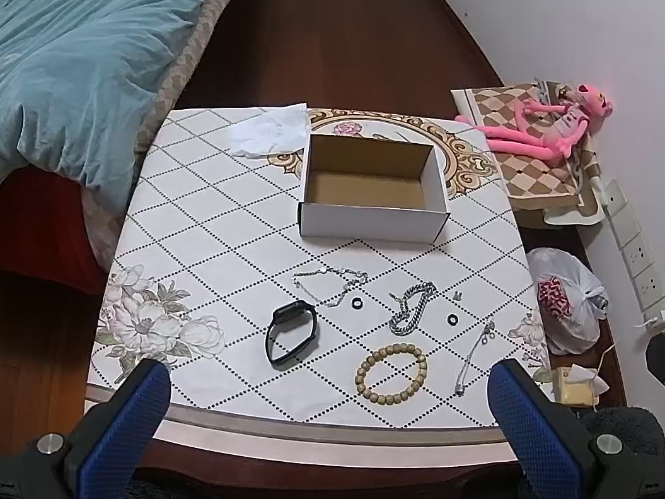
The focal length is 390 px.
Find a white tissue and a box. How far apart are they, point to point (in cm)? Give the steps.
White tissue: at (280, 129), depth ≈ 59.3 cm
Box: at (364, 188), depth ≈ 54.7 cm
Difference across the image ≈ 16.5 cm
Depth difference = 59.3 − 54.7 = 4.6 cm
Straight-line distance = √(difference across the image² + depth difference²) = √(16.5² + 4.6²) = 17.1 cm
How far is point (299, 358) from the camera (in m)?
0.418
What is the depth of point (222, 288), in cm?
45.5
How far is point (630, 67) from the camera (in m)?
0.687
